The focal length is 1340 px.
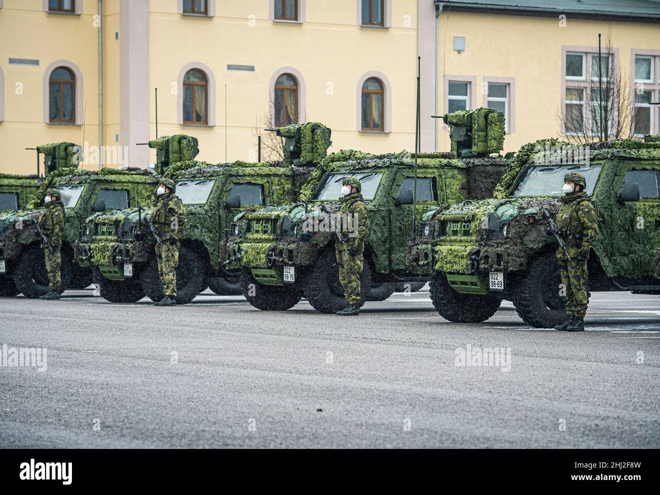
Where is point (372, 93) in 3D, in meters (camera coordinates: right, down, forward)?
(1.26, -4.59, 39.78)

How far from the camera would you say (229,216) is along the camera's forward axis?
2145cm

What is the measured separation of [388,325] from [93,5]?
23599 mm

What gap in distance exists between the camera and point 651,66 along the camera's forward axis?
4225 centimetres

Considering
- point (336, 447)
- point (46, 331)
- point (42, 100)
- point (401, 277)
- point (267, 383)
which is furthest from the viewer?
point (42, 100)

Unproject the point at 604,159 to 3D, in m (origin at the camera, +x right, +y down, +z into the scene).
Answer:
(3.41, -1.09, 16.61)

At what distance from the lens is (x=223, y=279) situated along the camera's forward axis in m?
23.7

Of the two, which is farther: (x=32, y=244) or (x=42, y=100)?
(x=42, y=100)

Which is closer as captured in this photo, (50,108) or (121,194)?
(121,194)

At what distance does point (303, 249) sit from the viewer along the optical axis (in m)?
18.4

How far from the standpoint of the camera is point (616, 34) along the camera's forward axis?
4134 cm

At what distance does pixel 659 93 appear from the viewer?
4190cm

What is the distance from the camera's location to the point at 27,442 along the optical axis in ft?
24.8

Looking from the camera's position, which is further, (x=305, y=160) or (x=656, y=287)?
(x=305, y=160)

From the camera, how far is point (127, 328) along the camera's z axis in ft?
51.5

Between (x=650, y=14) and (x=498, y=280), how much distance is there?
93.3ft

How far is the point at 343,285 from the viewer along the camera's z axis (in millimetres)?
18234

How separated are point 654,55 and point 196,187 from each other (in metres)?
24.4

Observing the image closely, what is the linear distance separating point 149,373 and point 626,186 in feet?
25.0

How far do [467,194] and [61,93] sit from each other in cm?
2017

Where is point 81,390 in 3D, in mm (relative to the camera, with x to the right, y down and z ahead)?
(-1829, 1050, 9836)

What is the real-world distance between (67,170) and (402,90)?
16566 mm

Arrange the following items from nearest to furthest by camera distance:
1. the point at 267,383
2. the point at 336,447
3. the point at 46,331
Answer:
the point at 336,447 → the point at 267,383 → the point at 46,331
